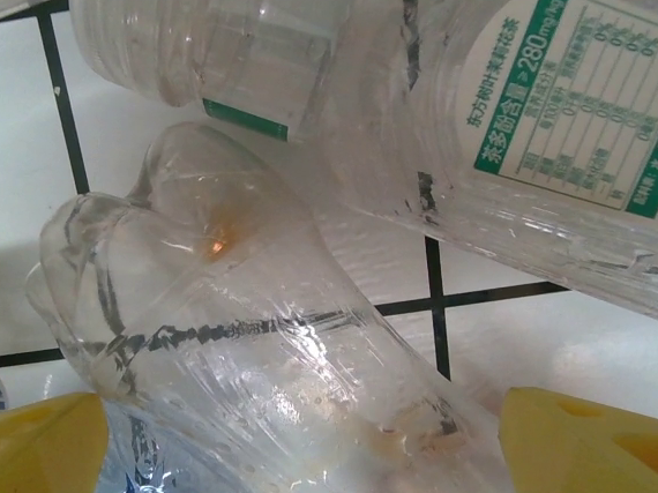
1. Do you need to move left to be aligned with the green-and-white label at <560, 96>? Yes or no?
No.
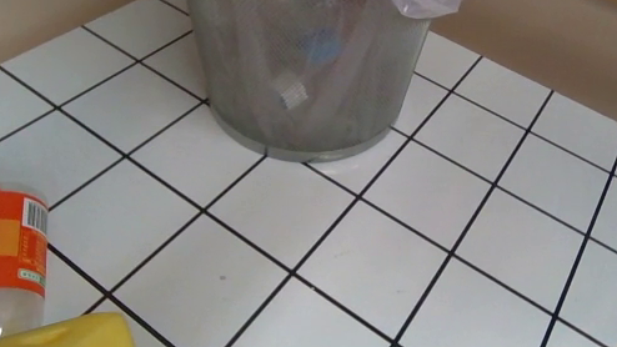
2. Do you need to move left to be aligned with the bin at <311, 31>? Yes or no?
Yes.
